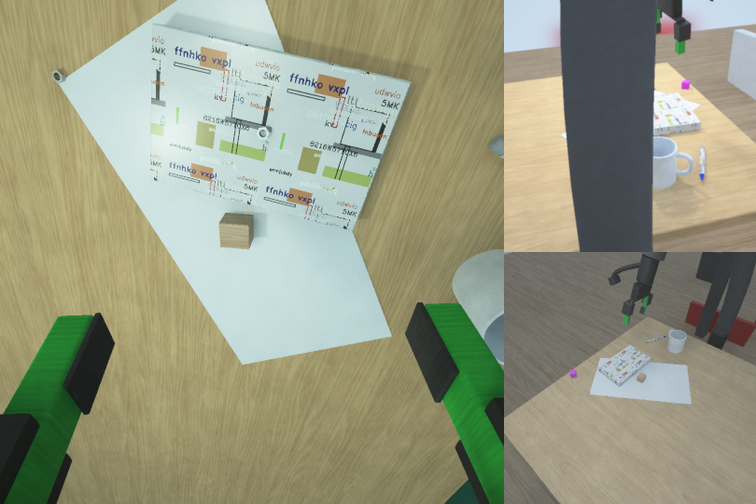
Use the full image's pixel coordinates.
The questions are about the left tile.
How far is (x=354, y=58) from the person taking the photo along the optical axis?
0.892ft

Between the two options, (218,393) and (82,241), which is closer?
(82,241)

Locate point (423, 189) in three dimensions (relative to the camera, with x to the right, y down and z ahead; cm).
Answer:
(15.9, -5.9, 31.3)

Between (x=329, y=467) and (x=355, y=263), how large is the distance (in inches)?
16.38

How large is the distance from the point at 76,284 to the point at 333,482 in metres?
0.546

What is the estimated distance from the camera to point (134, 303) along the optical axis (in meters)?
0.468

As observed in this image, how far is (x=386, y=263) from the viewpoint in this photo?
0.360m

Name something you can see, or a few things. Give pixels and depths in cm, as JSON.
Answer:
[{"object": "nut", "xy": [258, 133], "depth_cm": 28.6}, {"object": "block", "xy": [236, 230], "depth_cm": 34.4}, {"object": "box", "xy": [282, 95], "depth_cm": 27.3}]

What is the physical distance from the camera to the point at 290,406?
0.516 metres

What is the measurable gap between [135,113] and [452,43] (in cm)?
27.7

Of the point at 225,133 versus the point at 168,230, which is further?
the point at 168,230

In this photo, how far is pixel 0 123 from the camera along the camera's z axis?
0.367m

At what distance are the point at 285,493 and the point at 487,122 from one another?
69.9 centimetres

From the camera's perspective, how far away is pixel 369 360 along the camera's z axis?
0.436 m

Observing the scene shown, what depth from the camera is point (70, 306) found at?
49.7cm

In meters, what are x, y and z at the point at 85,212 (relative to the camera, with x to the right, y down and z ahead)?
(-0.196, -0.047, 0.404)

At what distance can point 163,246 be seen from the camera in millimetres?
408
